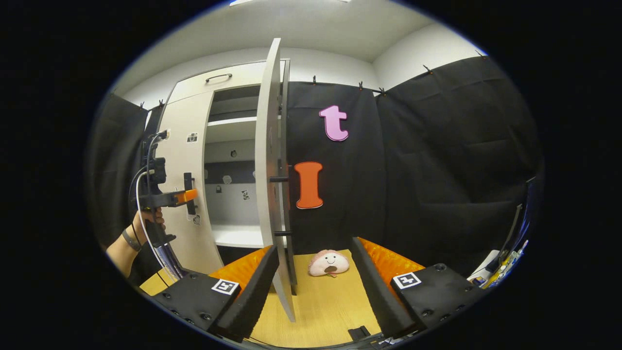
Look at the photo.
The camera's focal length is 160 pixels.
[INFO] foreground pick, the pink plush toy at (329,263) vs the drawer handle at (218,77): the drawer handle
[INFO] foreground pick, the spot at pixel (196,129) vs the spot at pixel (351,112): the spot at pixel (196,129)
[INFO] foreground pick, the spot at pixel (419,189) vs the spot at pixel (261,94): the spot at pixel (261,94)
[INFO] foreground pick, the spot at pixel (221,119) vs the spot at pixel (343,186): the spot at pixel (221,119)
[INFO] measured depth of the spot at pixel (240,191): 35.7 cm
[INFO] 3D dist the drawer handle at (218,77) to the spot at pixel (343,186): 48.5 cm
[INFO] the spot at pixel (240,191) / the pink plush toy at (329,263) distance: 30.2 cm
